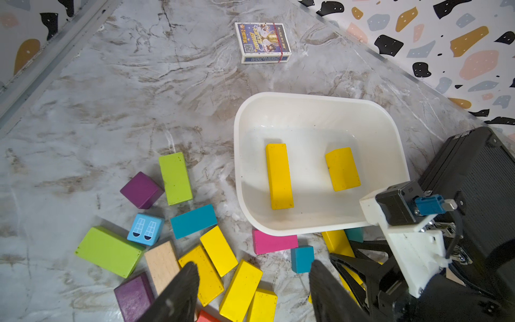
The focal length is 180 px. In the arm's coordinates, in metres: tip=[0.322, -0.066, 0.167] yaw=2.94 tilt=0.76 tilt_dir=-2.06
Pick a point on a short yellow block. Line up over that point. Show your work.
Short yellow block: pixel (217, 247)
Spot straight below the gripper: (226, 240)
Gap right in the image ≈ -0.011 m
Gap up in the image ≈ -0.006 m
Image right, in the arm's axes = (cos(yaw), sin(yaw)) = (cos(2.94), sin(2.94)) = (-0.980, 0.200)
Image up, in the arm's axes = (-sin(yaw), cos(yaw)) = (-0.200, -0.980)
Move = gap right × image right + gap up × image up = -0.011 × (-0.980, 0.200) + (-0.006) × (-0.200, -0.980) = (0.012, 0.004) m
New position = tip + move = (0.322, -0.066) + (0.012, 0.004) = (0.334, -0.062) m
Length of the move = √(0.012² + 0.004²) = 0.013 m
Already lined up (within 0.02 m)? 0.013 < 0.02, so yes
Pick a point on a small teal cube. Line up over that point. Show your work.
Small teal cube: pixel (145, 230)
Spot straight below the gripper: (226, 240)
Gap right in the image ≈ -0.090 m
Gap up in the image ≈ 0.013 m
Image right, in the arm's axes = (cos(yaw), sin(yaw)) = (cos(2.94), sin(2.94)) = (-0.980, 0.200)
Image up, in the arm's axes = (-sin(yaw), cos(yaw)) = (-0.200, -0.980)
Move = gap right × image right + gap up × image up = -0.090 × (-0.980, 0.200) + 0.013 × (-0.200, -0.980) = (0.086, -0.031) m
New position = tip + move = (0.322, -0.066) + (0.086, -0.031) = (0.408, -0.097) m
Length of the move = √(0.086² + (-0.031)²) = 0.091 m
Already lined up (within 0.02 m)? 0.091 ≥ 0.02, so no
